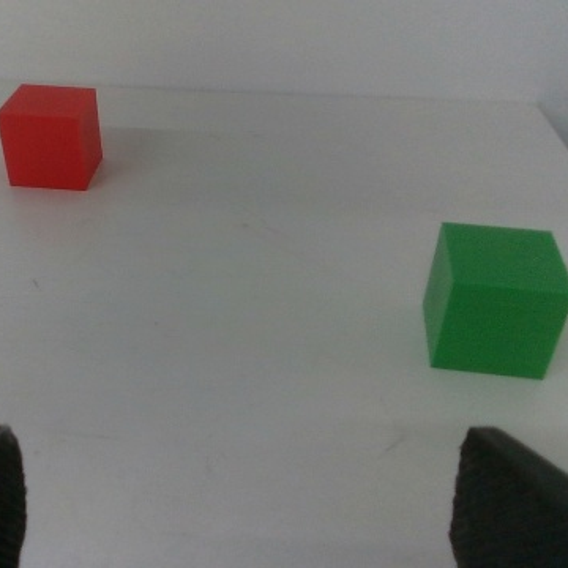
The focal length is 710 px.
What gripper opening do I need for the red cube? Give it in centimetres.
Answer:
6.7cm
